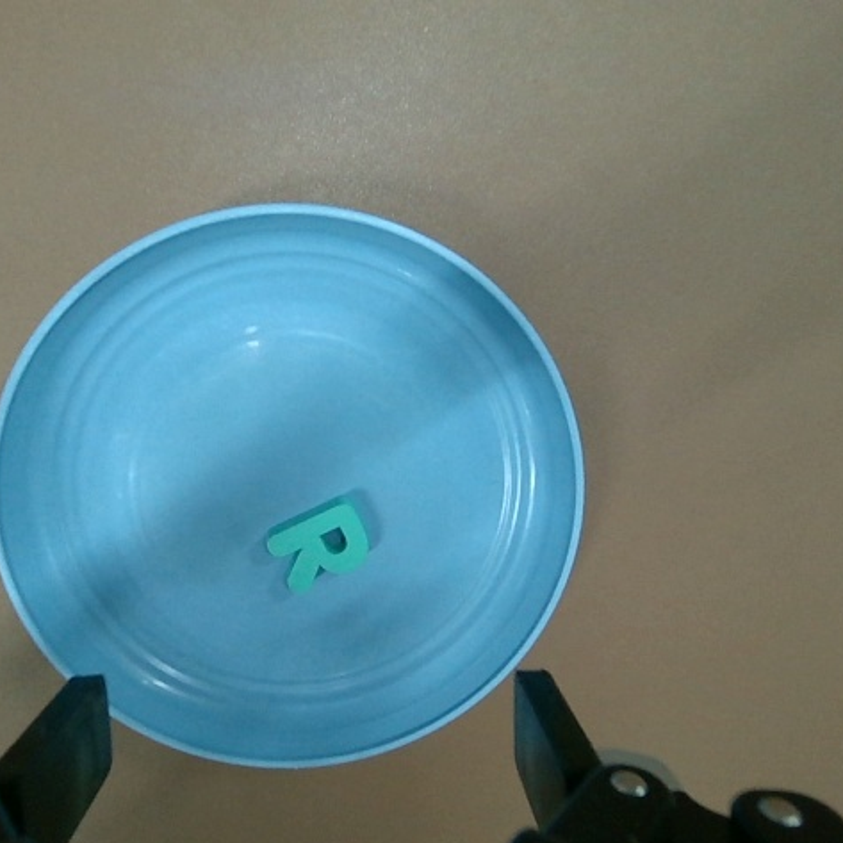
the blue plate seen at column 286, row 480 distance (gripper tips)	9.6 centimetres
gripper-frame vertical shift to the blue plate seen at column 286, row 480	up: 3.2 centimetres
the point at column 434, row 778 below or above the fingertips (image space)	below
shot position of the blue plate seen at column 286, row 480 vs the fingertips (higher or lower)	higher
